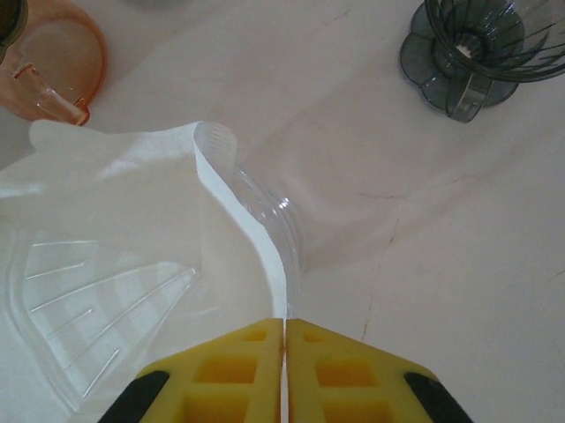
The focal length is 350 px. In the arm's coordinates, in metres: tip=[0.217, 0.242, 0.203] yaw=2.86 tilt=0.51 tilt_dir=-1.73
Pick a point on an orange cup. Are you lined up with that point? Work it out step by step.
Orange cup: pixel (48, 62)
Where the gripper would land: (300, 261)
Offset right in the picture ≈ -0.217 m
Offset up in the picture ≈ 0.169 m
Picture right, in the arm's axes = (cos(yaw), sin(yaw)) = (cos(2.86), sin(2.86)) = (-0.961, 0.278)
Picture up, in the arm's axes = (-sin(yaw), cos(yaw)) = (-0.278, -0.961)
Move = offset right × picture right + offset up × picture up = -0.217 × (-0.961, 0.278) + 0.169 × (-0.278, -0.961) = (0.162, -0.223) m
Target = tip + move = (0.217, 0.242) + (0.162, -0.223) = (0.379, 0.019) m
Length of the move = √(0.162² + (-0.223)²) = 0.276 m
Lined up (within 0.02 m)? 0.276 ≥ 0.02, so no
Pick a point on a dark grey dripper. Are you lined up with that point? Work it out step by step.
Dark grey dripper: pixel (468, 45)
Where the gripper would land: (300, 261)
Offset right in the picture ≈ 0.132 m
Offset up in the picture ≈ 0.170 m
Picture right, in the arm's axes = (cos(yaw), sin(yaw)) = (cos(2.86), sin(2.86)) = (-0.961, 0.278)
Picture up, in the arm's axes = (-sin(yaw), cos(yaw)) = (-0.278, -0.961)
Move = offset right × picture right + offset up × picture up = 0.132 × (-0.961, 0.278) + 0.170 × (-0.278, -0.961) = (-0.174, -0.127) m
Target = tip + move = (0.217, 0.242) + (-0.174, -0.127) = (0.043, 0.115) m
Length of the move = √((-0.174)² + (-0.127)²) = 0.215 m
Lined up (within 0.02 m)? 0.215 ≥ 0.02, so no
